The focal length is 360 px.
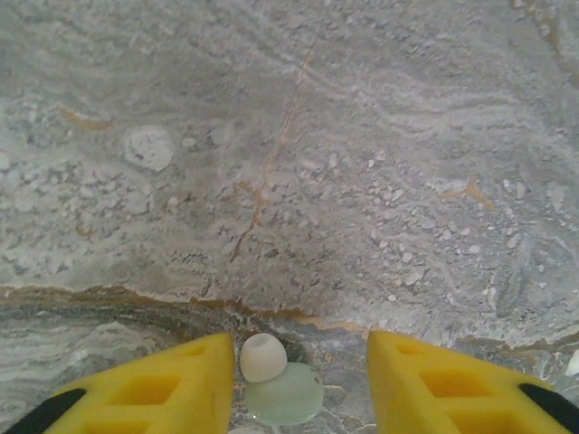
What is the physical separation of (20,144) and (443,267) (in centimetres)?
11.5

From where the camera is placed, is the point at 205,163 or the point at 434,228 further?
the point at 434,228

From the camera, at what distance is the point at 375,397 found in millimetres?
85

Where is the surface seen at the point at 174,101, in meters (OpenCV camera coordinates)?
(-0.027, -0.026, 0.080)

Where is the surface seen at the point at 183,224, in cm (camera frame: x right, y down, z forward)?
(-2.7, 0.2, 8.7)

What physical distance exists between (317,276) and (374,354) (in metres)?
0.026

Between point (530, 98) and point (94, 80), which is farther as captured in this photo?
point (530, 98)

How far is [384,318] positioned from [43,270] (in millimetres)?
92

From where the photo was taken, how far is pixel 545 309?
12.9cm

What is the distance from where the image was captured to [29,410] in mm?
87

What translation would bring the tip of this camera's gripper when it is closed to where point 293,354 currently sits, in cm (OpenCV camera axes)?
(-0.1, 0.5, 1.1)

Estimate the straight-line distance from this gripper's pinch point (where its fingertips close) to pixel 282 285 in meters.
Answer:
0.018

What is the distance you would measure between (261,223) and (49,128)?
0.168ft

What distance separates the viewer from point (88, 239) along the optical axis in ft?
0.267

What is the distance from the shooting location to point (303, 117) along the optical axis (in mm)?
89

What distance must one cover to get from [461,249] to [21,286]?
0.120 metres

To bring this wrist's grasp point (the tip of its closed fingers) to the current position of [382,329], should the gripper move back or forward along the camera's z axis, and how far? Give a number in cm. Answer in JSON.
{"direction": "forward", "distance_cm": 1.8}

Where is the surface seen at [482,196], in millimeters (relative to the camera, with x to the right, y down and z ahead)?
(58, -6, 109)

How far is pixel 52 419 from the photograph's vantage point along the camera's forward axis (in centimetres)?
5.5

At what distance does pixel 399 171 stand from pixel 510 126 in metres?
0.039

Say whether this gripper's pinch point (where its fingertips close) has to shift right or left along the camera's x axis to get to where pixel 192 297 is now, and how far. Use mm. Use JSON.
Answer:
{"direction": "left", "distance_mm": 28}

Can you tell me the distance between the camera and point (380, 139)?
0.095m

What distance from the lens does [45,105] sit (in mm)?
73

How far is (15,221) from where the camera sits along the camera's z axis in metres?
0.077

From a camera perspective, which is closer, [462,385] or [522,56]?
[462,385]
